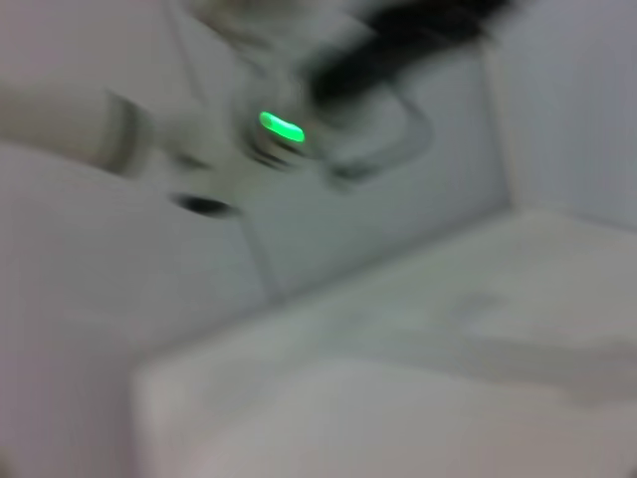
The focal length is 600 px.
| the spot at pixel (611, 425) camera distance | 42.7 cm. |
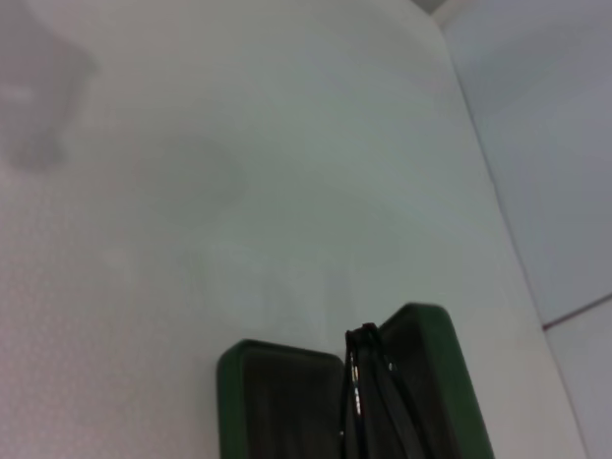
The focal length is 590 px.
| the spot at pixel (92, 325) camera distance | 22.4 cm. |
